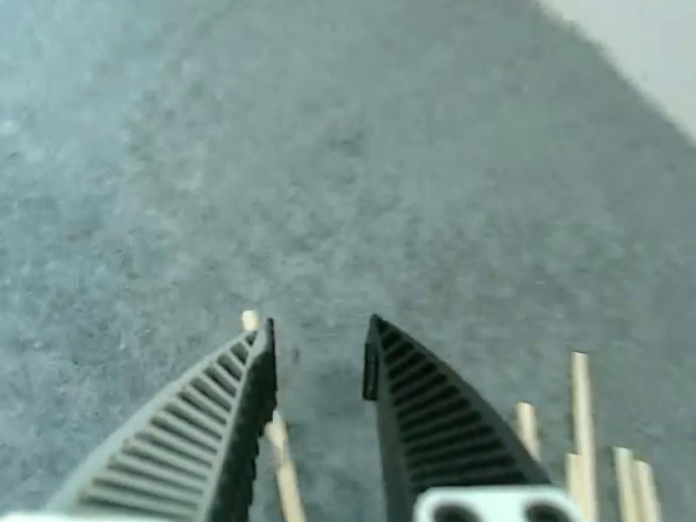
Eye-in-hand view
Give me the range from the camera to the lone chopstick @ column 281, row 460. In cm, please. Somewhere near 19.2 cm.
How far does the camera sit from point column 209, row 296 in cm? Around 20.4 cm.
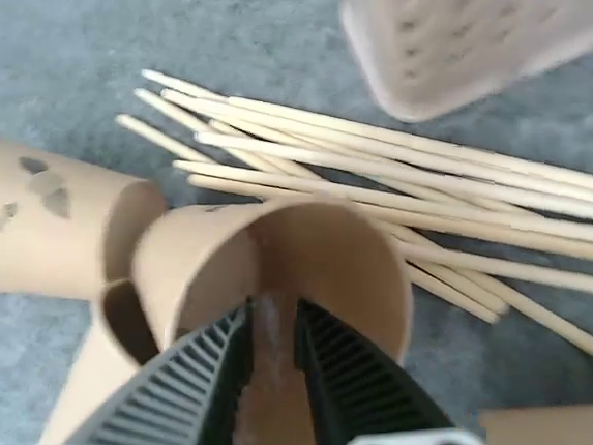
Give me the range from the camera to point column 590, row 362. In cm, please. Somewhere near 16.5 cm.
How far does the camera sit from point column 207, row 155 in cm? Around 21.1 cm.
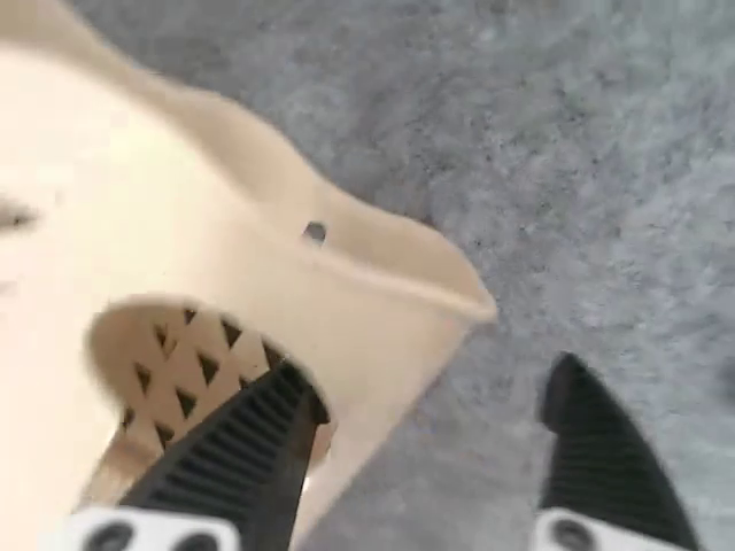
Give me the range from the camera to point column 372, row 77. In cm, please. Somewhere near 15.0 cm.
How far does the camera sit from point column 703, row 36 in cm? Around 14.4 cm.
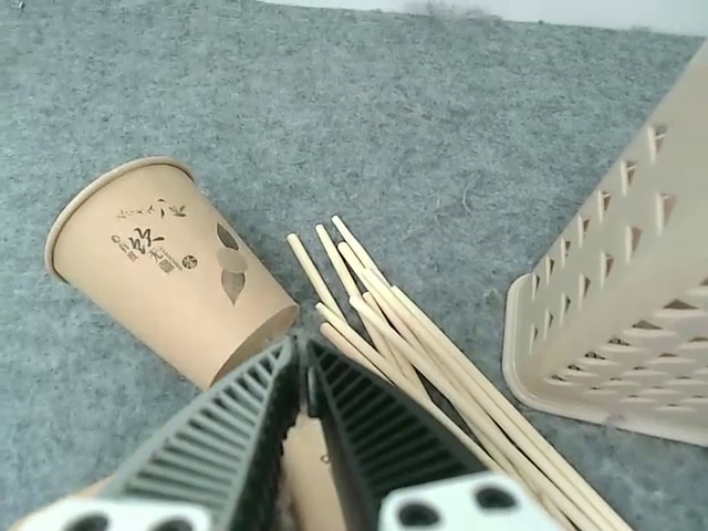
Give me the range from the camera to point column 360, row 418. In cm, please. Somewhere near 9.6 cm.
How far does the camera sit from point column 666, row 456 in cm? Around 22.3 cm.
